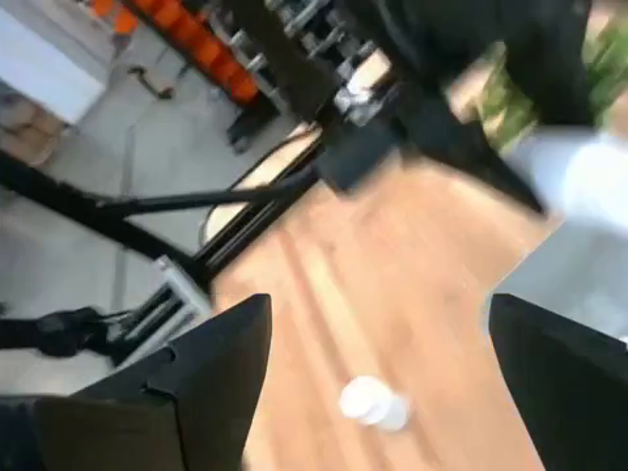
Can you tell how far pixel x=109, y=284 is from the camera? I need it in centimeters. 300.9 centimeters
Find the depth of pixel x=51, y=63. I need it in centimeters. 462.3 centimeters
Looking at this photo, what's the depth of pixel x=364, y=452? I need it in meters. 0.443 meters
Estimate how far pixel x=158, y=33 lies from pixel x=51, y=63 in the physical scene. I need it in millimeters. 3128 millimeters
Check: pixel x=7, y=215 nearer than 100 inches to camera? No
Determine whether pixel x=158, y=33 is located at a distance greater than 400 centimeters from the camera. No
